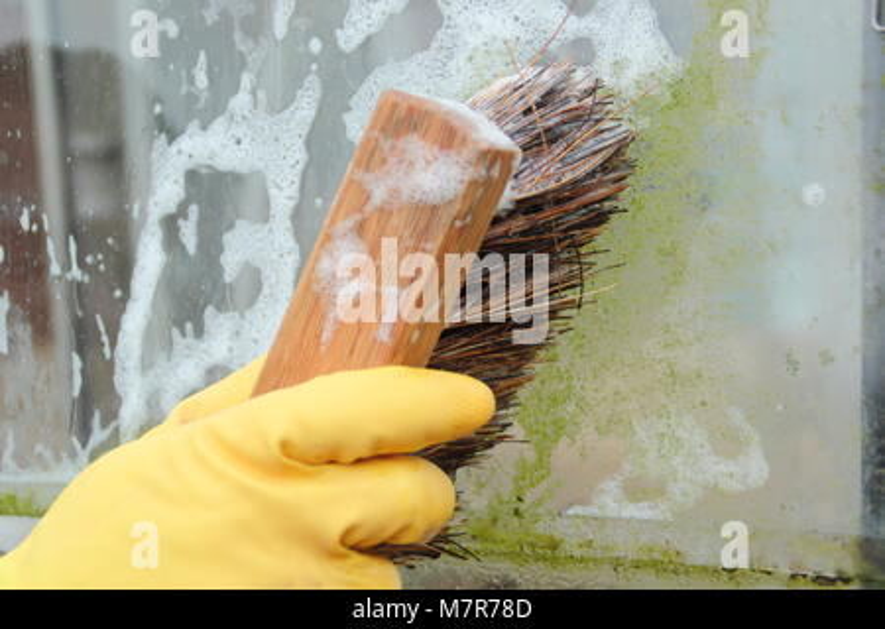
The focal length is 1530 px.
How wide is the wooden brush handle where the fingers would close on it?
Approx. 46 mm.
What distance separates the wooden brush handle from the camera?
Approx. 476 mm.
